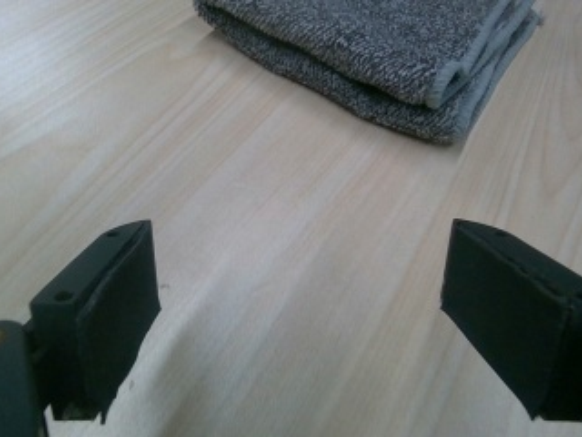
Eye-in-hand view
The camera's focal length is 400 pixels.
Say whether the towel @ (x=382, y=55) is located less than 34 cm from the camera that shot this. Reply YES or NO.
Answer:
YES
Which has the larger distance to the camera, pixel (x=82, y=208) or pixel (x=153, y=28)?
Answer:
Between pixel (x=82, y=208) and pixel (x=153, y=28), the one lying at greater depth is pixel (x=153, y=28).
If you measured straight from the towel @ (x=382, y=55) to pixel (x=315, y=414) with a ruler, what would you get? Round it.
Answer:
The actual distance between the towel @ (x=382, y=55) and pixel (x=315, y=414) is close to 14 cm.
